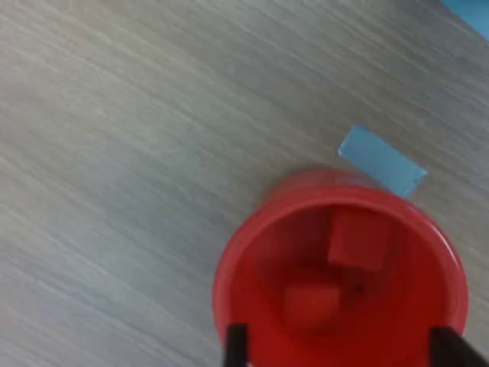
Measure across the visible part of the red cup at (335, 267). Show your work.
Actual span ≈ 8.8 cm
Endpoints: (217, 267), (462, 267)
Span in pixels = 462 − 217 = 245 px
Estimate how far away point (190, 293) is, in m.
0.26
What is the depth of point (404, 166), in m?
0.24
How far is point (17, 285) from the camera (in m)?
0.27
